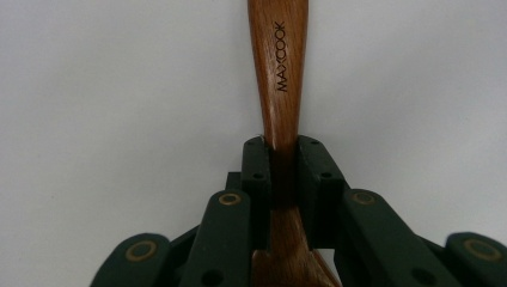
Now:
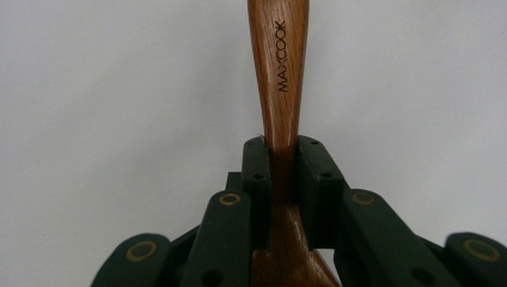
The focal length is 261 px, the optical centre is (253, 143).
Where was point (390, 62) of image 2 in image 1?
[465, 53]
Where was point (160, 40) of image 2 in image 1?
[152, 12]
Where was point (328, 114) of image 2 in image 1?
[373, 122]
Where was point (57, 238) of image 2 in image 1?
[33, 264]
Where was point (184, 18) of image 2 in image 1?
out of view
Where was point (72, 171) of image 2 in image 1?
[45, 185]
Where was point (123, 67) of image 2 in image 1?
[103, 50]
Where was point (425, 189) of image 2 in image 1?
[487, 222]
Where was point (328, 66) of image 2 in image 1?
[379, 56]
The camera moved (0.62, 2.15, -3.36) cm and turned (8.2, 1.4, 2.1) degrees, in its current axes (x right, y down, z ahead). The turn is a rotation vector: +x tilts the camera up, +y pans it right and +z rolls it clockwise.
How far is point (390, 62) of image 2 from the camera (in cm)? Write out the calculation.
In image 1: (465, 53)
Lens distortion: small
With the camera's turn undone = (465, 53) rotated by (-8.2, -1.4, -2.1) degrees = (444, 87)
Shift in x = 444 - 390 = 54 px
Pixels from centre = 444 - 253 = 191 px
Depth = (focal length · move right - pixels from centre · move ahead) / shift = (261 · 0.62 - 191 · (-3.36)) / 54 = (161.82 - (-641.76)) / 54 = 803.58 / 54 = 14.9 cm
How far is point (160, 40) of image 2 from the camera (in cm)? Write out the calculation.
In image 1: (152, 12)
Lens distortion: small
With the camera's turn undone = (152, 12) rotated by (-8.2, -1.4, -2.1) degrees = (147, 59)
Shift in y = 59 - 40 = 19 px
Pixels from centre = 59 - 143 = -84 px
Depth = (focal length · move down - pixels from centre · move ahead) / shift = (261 · 2.15 - (-84) · (-3.36)) / 19 = (561.15 - 282.24) / 19 = 278.91 / 19 = 14.7 cm
